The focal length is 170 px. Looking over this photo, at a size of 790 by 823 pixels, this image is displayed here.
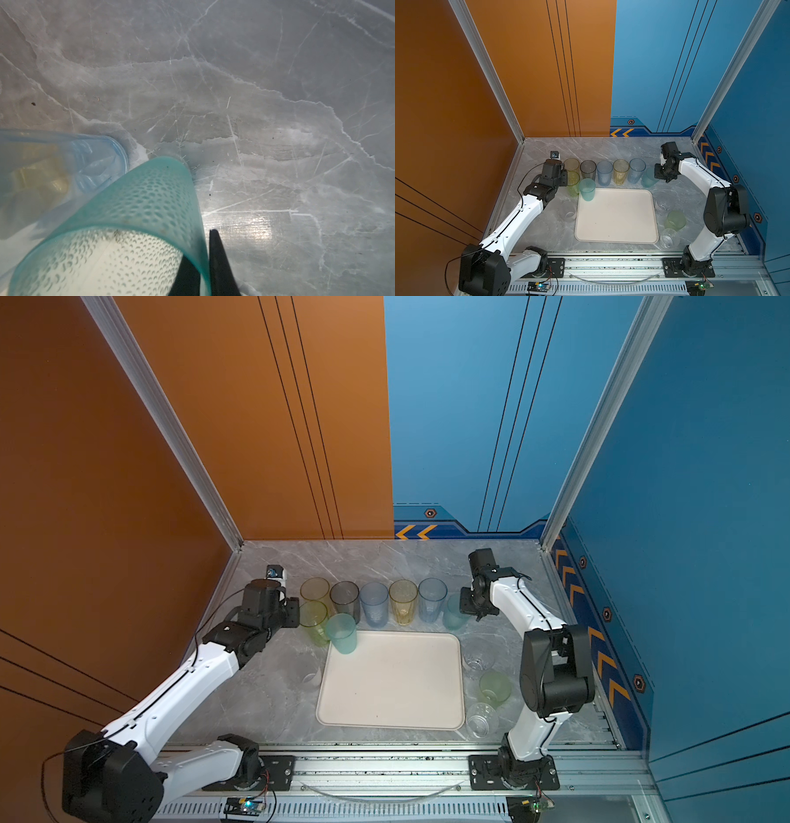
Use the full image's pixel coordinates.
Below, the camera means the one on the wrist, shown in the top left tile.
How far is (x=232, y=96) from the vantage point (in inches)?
6.51

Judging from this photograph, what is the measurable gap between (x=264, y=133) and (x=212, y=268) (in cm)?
13.0

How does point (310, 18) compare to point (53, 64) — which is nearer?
point (310, 18)

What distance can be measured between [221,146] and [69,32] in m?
0.195

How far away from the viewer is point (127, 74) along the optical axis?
0.582ft

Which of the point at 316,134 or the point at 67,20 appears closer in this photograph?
the point at 316,134

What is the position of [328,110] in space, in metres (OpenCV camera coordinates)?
(0.129, -0.034, 0.154)

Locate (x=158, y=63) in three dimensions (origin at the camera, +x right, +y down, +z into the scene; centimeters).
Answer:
(-3.9, -8.1, 17.1)

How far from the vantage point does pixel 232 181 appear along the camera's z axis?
0.578ft

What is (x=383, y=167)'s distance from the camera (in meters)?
0.154

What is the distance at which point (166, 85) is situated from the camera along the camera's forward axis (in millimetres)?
173

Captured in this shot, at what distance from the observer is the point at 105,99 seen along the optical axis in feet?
0.604

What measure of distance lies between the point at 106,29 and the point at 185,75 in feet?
0.307

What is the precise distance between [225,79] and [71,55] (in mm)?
166

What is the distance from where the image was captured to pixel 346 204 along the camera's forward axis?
0.534 feet

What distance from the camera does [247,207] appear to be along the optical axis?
0.177 m

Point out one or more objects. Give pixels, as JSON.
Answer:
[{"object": "blue glass", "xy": [52, 164]}, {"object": "teal glass", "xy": [140, 204]}]
